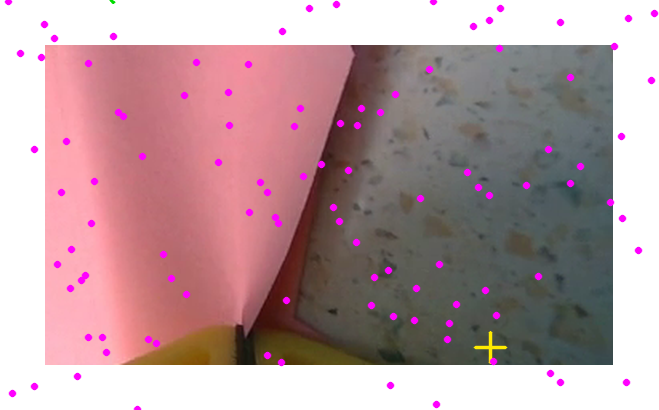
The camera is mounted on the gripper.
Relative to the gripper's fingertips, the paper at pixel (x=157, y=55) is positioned 0.5 inches to the left, 1.6 inches up and 0.9 inches forward.
